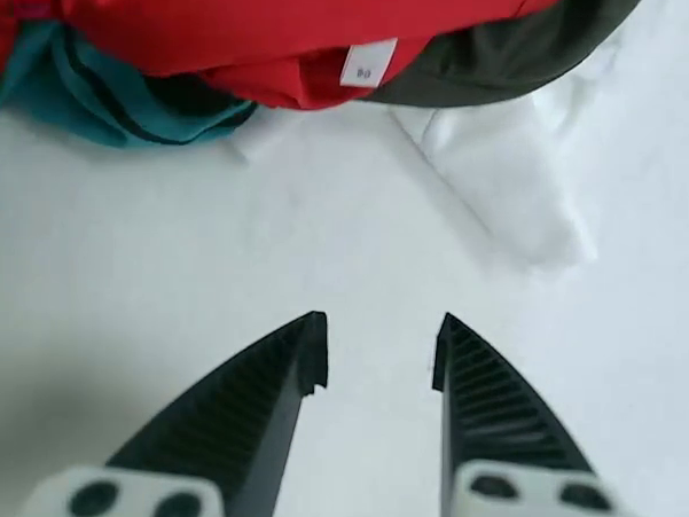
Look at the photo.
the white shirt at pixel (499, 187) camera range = 8.0 inches
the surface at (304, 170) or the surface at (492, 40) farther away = the surface at (304, 170)
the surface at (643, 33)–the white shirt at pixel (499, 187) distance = 4.1 inches
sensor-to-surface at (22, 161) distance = 8.5 inches
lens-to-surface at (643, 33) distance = 8.9 inches
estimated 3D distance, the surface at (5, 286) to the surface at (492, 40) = 8.5 inches
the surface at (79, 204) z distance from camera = 8.6 inches
